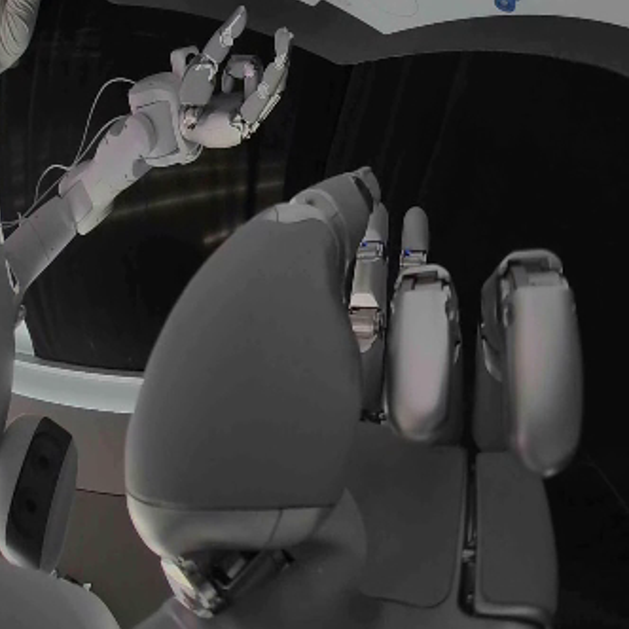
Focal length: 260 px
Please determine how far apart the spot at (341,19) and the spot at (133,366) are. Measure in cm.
169.9 centimetres

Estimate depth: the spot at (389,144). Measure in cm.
61.9 centimetres

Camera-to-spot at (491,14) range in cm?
12.5 centimetres

